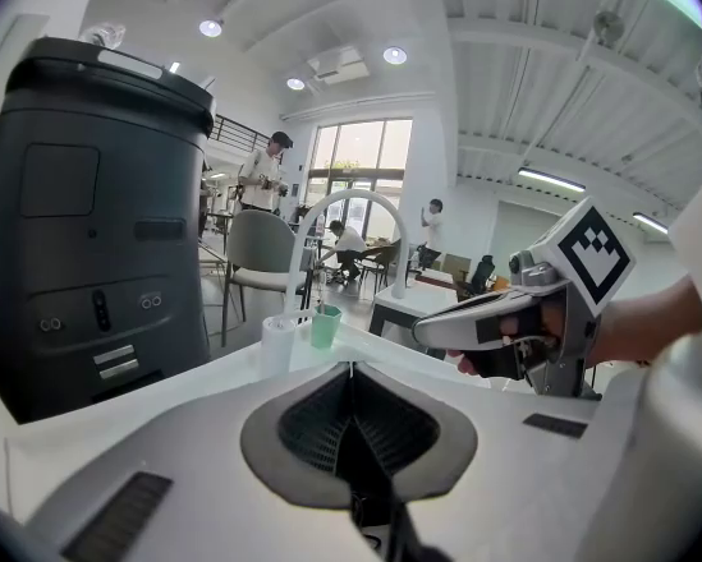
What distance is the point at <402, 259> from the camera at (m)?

0.355 meters

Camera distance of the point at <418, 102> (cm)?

357.6 centimeters

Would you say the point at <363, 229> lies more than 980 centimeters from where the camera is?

no

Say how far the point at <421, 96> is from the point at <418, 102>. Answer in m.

0.381 meters

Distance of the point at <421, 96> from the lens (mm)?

3238 millimeters

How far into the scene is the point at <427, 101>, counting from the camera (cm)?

348.6 centimeters

